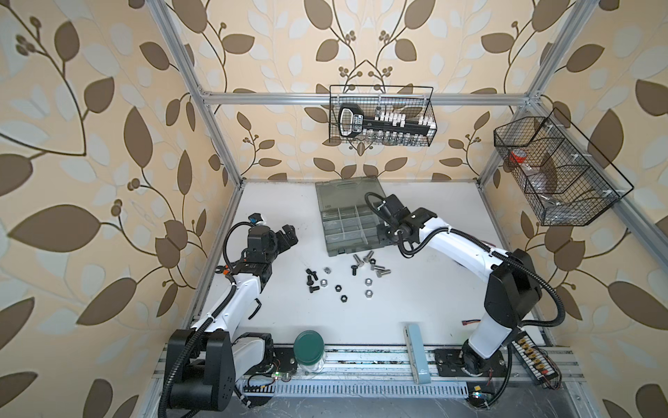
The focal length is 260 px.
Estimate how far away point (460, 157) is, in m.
1.156
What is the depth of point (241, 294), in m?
0.538
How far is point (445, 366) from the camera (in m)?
0.742
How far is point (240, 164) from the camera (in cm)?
120.3
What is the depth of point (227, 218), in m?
1.154
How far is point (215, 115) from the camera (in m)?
1.007
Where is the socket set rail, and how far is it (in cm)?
(381, 128), 85.8 cm
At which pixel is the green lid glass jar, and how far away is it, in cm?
(309, 347), 68.6 cm
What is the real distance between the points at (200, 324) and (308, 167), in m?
0.858
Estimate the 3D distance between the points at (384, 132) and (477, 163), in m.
0.564
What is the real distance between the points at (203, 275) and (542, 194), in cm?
119.0
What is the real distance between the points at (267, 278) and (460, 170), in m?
0.995
